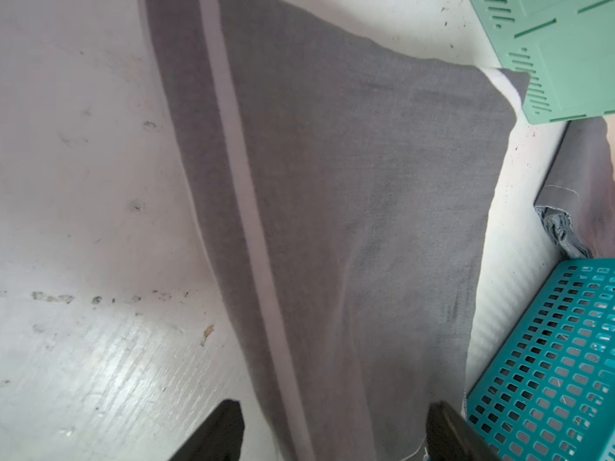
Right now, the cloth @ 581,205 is 0.315 m from the gripper tips.
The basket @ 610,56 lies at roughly 0.178 m from the camera.
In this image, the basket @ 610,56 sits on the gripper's right.
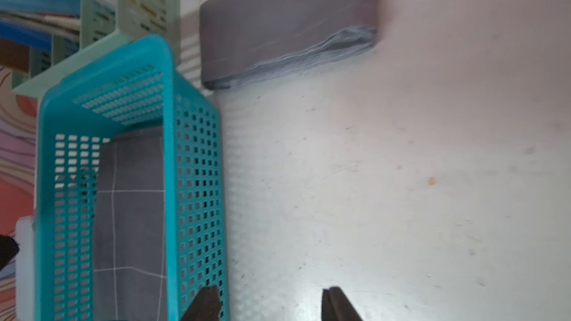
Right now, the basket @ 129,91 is 0.310 m from the gripper tips.
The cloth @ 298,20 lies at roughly 0.256 m from the camera.
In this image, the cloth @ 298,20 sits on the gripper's right.
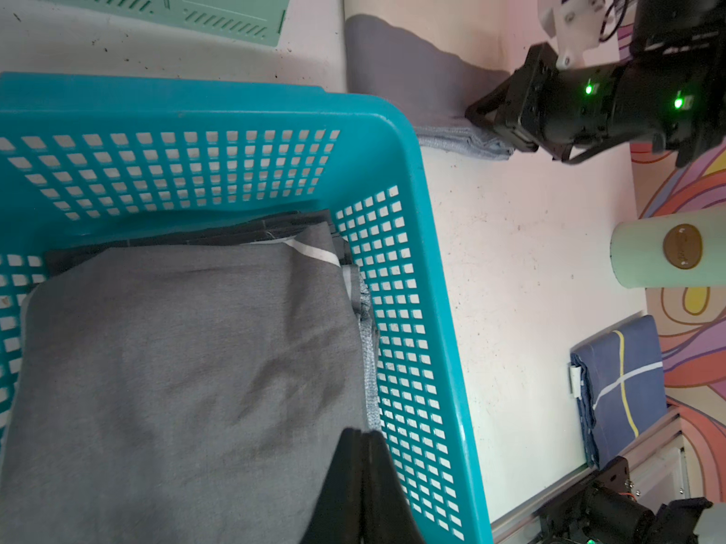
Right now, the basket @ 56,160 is 0.190 m from the gripper tips.
